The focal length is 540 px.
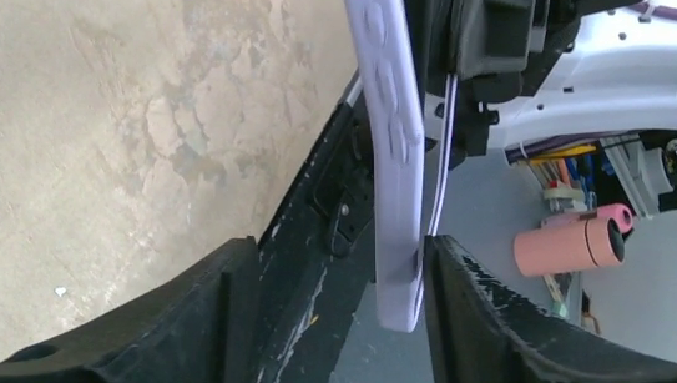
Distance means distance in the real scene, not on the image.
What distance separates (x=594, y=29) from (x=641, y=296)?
2.956 meters

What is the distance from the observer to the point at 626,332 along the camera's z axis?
2.765 meters

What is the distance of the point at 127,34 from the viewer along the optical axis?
0.386m

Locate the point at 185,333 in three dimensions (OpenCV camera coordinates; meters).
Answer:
(-0.026, 0.024, 0.095)

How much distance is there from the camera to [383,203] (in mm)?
130

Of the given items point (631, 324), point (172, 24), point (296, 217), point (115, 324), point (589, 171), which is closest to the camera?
point (115, 324)

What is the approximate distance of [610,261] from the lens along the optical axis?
68.2cm

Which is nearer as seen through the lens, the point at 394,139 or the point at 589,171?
the point at 394,139

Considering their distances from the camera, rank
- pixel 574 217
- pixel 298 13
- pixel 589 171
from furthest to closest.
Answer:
1. pixel 589 171
2. pixel 574 217
3. pixel 298 13

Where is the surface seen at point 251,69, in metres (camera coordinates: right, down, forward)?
(-0.076, -0.107, 0.469)

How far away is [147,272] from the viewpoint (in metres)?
0.363

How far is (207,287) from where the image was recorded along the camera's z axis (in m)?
0.107

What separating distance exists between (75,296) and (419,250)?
263 millimetres

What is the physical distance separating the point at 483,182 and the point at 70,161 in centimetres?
53.6

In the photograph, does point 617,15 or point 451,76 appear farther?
point 617,15

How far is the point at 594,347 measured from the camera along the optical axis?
0.238ft

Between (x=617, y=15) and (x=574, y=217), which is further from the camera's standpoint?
(x=574, y=217)

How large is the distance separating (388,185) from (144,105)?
0.306 meters

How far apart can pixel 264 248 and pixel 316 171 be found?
97 millimetres

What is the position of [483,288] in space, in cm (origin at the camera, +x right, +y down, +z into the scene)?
(2.8, 1.8, 10.2)

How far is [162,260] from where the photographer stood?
0.372 metres

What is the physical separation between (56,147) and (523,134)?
0.341 meters

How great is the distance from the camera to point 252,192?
0.442 meters
